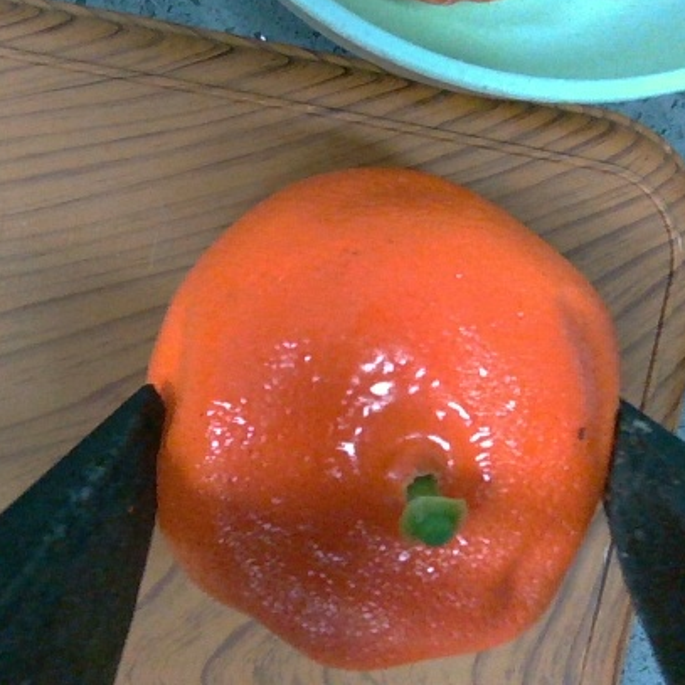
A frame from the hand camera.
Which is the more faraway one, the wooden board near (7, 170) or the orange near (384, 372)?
wooden board
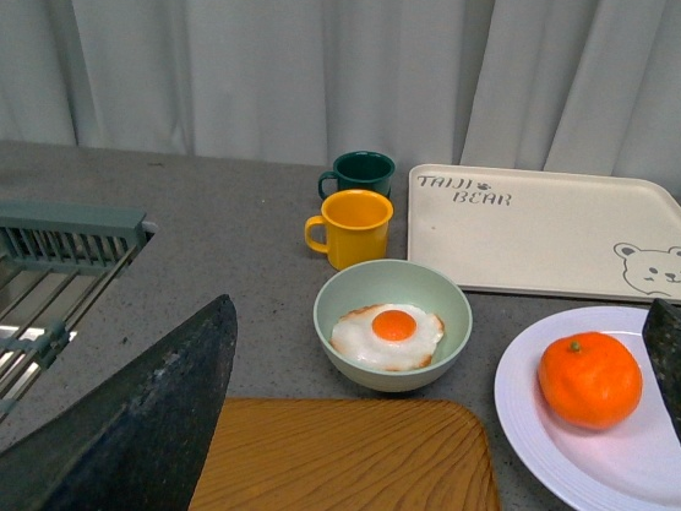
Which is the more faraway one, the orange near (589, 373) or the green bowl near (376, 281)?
green bowl
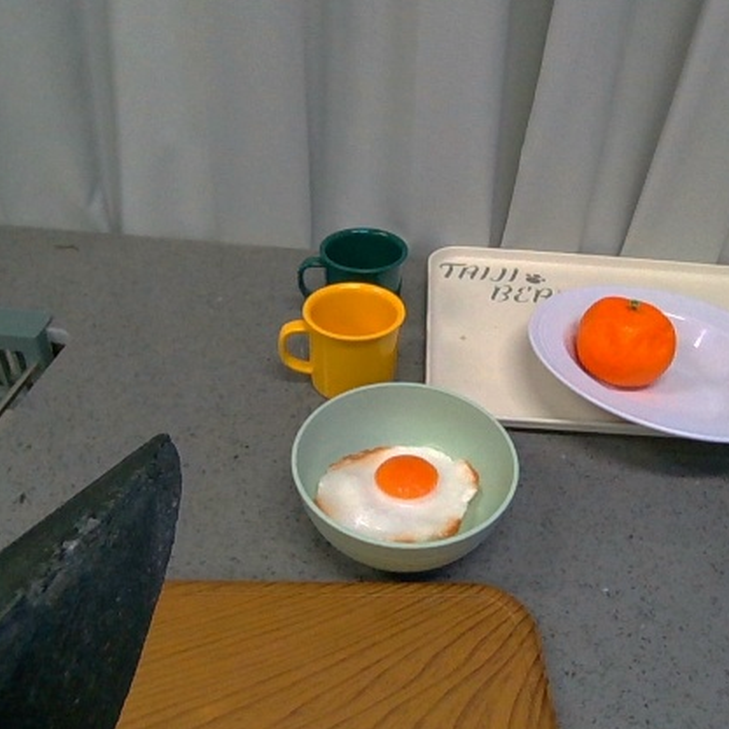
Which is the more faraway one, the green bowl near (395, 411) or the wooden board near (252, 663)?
green bowl
